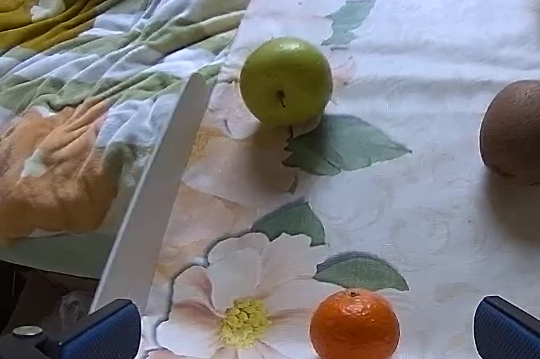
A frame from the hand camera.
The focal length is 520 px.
Q1. If the green apple is dragged toward the kiwi, which side of the green apple trails, left or right?
A1. left

Q2. From this camera angle, which side of the small mandarin at column 356, row 330 should you avoid searching to find the kiwi: right or left?
A2. left

Q3. Reading the picture downward from its upper edge, which comes last, the green apple or the small mandarin at column 356, row 330?
A3. the small mandarin

Q4. If a grayscale depth render shows close things white and distant things black, which would be whiter, the green apple or the small mandarin at column 356, row 330?
A4. the small mandarin

